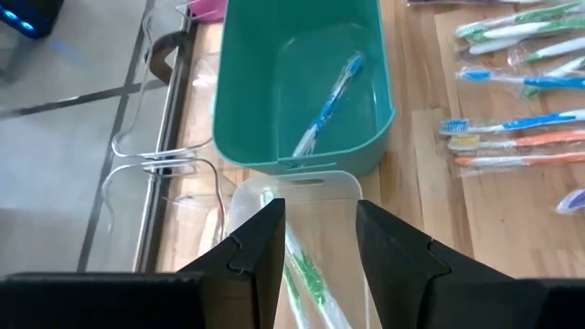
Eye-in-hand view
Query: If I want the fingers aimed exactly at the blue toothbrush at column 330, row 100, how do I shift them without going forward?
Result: 1.5 inches to the right, 0.1 inches up
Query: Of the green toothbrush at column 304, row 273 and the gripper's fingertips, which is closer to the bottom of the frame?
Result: the green toothbrush at column 304, row 273
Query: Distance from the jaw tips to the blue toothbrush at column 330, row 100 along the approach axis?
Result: around 12.6 inches
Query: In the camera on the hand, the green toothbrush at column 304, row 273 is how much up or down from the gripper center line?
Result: 7.1 inches down
